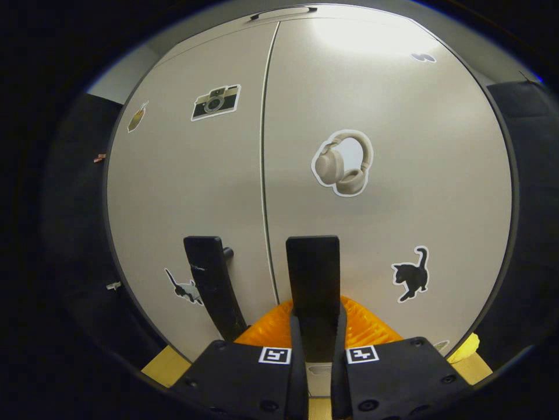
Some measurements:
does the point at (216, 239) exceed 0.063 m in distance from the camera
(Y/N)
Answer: Y
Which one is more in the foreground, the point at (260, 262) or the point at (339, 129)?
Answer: The point at (339, 129)
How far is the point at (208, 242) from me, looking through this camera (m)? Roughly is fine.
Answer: 0.11 m
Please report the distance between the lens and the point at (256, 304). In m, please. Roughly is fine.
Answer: 0.15 m
